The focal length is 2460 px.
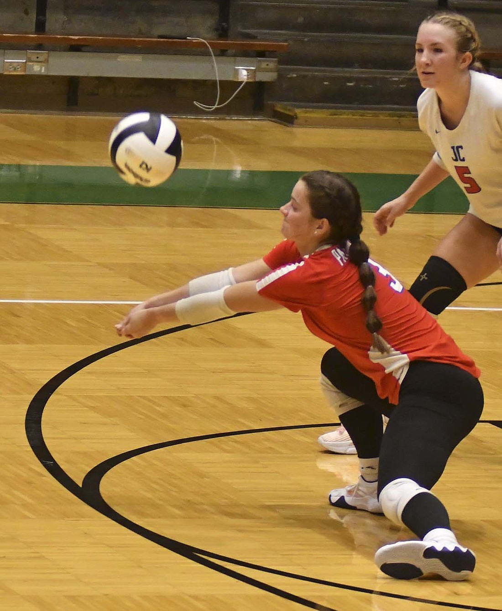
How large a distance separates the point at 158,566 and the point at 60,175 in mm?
9746

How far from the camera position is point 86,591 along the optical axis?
555 cm

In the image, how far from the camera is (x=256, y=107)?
69.5 feet

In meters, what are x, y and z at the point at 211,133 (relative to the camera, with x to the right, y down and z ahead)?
(-0.31, -1.35, 19.17)

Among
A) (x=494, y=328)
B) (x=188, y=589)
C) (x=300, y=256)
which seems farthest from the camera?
(x=494, y=328)

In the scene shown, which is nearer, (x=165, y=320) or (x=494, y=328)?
(x=165, y=320)

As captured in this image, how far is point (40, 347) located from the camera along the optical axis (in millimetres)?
9187

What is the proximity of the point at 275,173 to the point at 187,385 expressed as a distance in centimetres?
793

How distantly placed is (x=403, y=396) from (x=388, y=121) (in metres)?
14.5

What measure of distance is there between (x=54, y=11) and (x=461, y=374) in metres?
14.8

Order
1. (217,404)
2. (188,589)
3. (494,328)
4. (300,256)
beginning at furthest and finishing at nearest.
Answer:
(494,328), (217,404), (300,256), (188,589)

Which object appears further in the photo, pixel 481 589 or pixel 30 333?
pixel 30 333

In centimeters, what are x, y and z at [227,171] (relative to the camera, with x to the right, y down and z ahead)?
(-16, -90, 1645)

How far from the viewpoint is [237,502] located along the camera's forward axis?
22.2ft

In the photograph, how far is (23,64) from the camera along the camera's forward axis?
63.7 ft

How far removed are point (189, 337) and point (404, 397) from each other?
3.56 m

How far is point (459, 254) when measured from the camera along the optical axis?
7.87 m

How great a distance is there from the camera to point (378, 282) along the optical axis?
6371mm

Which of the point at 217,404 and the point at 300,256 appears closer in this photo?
the point at 300,256

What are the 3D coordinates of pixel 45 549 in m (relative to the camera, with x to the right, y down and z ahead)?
(-0.50, 0.59, 5.97)

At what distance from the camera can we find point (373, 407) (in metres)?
6.72

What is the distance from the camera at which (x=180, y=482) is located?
699 cm

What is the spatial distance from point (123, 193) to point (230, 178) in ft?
4.25
